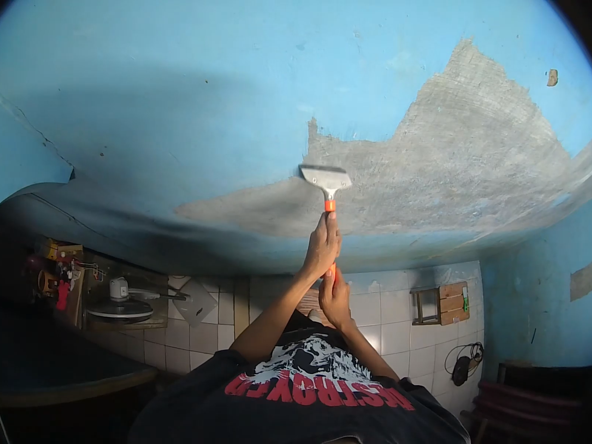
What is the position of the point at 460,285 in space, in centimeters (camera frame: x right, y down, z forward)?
(127.1, 46.3, 136.1)

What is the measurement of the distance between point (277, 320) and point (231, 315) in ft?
5.275

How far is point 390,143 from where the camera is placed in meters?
0.381

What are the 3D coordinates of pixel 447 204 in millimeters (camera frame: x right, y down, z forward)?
(503, -62, 630)

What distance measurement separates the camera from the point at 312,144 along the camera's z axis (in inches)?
15.44

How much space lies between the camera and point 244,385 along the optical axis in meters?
0.236

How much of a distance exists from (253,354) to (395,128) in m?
0.509

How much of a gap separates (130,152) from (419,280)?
7.223ft

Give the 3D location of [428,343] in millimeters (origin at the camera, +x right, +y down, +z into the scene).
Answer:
(1265, 1108, 1633)

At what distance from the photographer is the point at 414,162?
435mm

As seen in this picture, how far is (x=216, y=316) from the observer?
1.778 m

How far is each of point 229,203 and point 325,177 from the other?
0.288 meters

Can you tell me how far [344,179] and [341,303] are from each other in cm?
26.5

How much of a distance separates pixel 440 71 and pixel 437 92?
41mm

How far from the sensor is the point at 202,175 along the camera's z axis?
46.1 cm

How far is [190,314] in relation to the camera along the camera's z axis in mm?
1756

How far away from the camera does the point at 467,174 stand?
45.4 cm

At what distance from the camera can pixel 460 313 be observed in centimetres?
125.2
